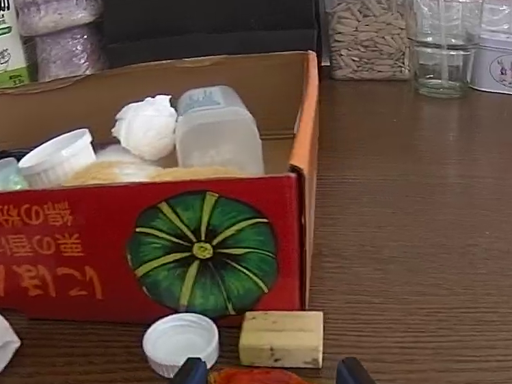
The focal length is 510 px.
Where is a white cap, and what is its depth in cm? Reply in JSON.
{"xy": [178, 337], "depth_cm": 19.7}
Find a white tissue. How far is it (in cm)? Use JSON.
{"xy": [143, 127], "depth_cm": 25.8}
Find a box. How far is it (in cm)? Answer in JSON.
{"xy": [57, 251], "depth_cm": 19.5}
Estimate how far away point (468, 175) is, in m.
0.329
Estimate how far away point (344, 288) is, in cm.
23.3
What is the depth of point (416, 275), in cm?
23.7
